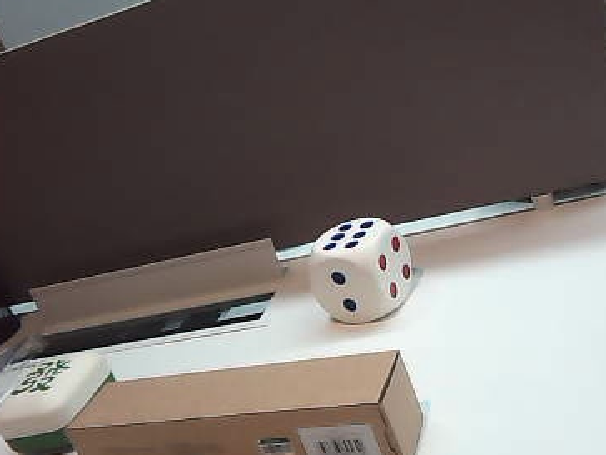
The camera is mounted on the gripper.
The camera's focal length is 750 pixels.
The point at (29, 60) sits 0.904 meters from the camera.
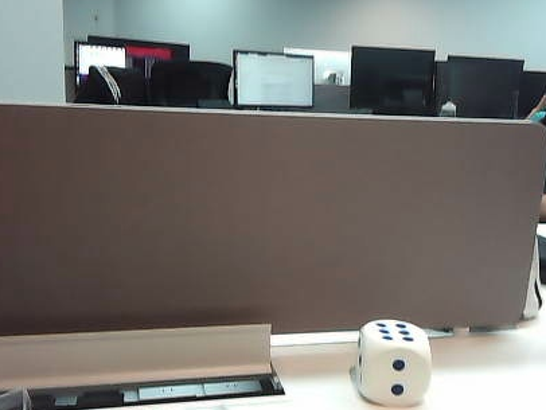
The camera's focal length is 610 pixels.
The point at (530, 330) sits 0.995 meters from the camera.
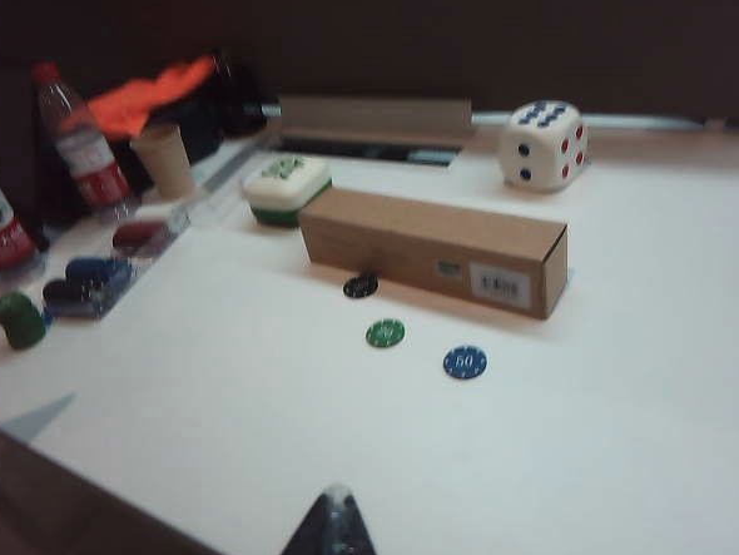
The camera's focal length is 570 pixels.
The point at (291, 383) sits 0.530 meters from the camera.
